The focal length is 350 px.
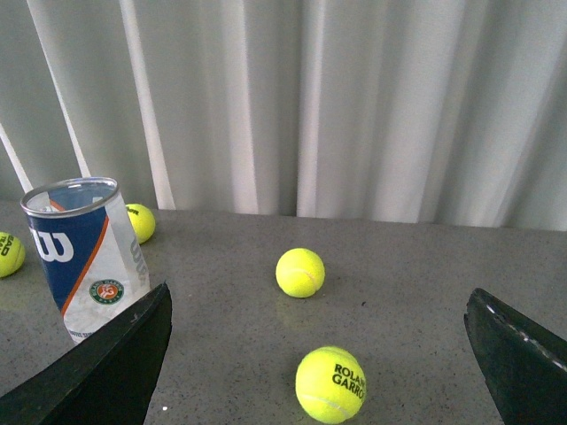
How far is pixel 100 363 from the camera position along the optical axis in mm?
68

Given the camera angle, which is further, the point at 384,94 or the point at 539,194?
the point at 539,194

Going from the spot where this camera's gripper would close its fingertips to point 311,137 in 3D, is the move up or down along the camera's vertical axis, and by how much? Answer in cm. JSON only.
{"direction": "up", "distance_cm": 15.8}

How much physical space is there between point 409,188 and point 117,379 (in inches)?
24.98

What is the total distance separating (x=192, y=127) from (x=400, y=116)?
36.3 cm

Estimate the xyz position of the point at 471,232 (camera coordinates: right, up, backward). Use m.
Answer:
(0.353, -0.029, -0.659)

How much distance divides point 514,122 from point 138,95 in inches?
24.25

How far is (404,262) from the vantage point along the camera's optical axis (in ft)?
1.884

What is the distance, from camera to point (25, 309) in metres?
0.474

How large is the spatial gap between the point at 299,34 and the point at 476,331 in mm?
556

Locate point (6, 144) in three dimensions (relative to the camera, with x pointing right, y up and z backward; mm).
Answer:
(-526, 137, -663)

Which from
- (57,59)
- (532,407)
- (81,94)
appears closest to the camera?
(532,407)

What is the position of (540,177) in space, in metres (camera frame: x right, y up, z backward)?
(0.477, 0.073, -0.649)

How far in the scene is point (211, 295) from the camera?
1.634ft

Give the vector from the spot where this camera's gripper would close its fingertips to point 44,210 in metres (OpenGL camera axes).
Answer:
(-0.202, 0.028, -0.183)

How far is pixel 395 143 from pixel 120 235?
0.476 m

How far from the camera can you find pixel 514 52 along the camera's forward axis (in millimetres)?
531

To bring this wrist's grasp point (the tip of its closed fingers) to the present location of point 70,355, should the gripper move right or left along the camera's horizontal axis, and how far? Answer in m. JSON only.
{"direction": "left", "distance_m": 0.050}

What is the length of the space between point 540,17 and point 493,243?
0.356 m

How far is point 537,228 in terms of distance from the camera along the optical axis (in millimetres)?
692

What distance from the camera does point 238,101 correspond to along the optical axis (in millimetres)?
586

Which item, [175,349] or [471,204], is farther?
[471,204]

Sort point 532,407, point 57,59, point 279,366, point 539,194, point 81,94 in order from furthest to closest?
1. point 539,194
2. point 81,94
3. point 57,59
4. point 279,366
5. point 532,407

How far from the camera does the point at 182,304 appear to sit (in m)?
0.482

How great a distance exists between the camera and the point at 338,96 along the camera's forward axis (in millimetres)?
570

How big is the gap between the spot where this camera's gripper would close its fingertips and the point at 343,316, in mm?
387
